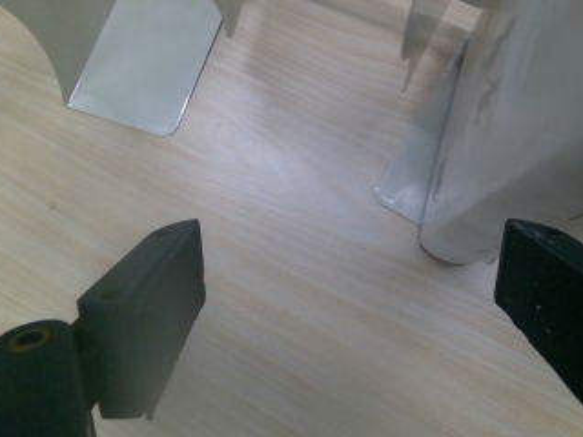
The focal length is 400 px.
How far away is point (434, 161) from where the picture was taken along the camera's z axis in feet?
0.827

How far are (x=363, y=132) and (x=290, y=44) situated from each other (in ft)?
0.274

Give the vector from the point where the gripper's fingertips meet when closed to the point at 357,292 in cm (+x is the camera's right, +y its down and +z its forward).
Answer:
(2.6, 3.9, 13.2)

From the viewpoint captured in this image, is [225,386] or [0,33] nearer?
[225,386]

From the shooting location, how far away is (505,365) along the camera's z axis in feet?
0.743

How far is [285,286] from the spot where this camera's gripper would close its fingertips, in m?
0.145

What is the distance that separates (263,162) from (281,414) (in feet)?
0.517

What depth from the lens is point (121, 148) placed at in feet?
0.923

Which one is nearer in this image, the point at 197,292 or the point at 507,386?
the point at 197,292

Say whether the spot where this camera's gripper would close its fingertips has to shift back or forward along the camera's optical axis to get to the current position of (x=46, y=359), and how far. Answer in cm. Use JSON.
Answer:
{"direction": "back", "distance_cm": 5.2}

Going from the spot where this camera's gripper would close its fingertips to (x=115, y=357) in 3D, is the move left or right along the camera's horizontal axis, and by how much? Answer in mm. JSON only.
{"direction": "left", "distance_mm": 45}

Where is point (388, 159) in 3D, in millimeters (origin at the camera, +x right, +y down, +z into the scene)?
(64, -39, 256)

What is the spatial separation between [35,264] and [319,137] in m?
0.208

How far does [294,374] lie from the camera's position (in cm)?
24.0

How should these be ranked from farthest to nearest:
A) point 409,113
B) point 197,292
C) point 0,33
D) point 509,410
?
point 0,33 → point 409,113 → point 509,410 → point 197,292

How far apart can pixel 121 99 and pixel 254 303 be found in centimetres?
17.3

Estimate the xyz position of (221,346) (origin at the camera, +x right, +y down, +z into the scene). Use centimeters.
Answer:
(-4.3, 8.0, 24.9)

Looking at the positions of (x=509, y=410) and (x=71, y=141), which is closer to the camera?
(x=509, y=410)

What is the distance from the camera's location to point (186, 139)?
0.906 feet

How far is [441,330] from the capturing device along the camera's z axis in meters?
0.234

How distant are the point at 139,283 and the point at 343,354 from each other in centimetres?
19.1

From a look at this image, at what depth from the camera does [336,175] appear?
259mm

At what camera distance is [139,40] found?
0.294m

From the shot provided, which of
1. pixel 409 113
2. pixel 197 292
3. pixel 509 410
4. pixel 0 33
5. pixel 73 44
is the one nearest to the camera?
pixel 197 292

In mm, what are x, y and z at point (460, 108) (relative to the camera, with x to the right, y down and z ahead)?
(96, -63, 220)

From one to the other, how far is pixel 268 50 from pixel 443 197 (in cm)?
16.5

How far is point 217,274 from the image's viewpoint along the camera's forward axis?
0.843 feet
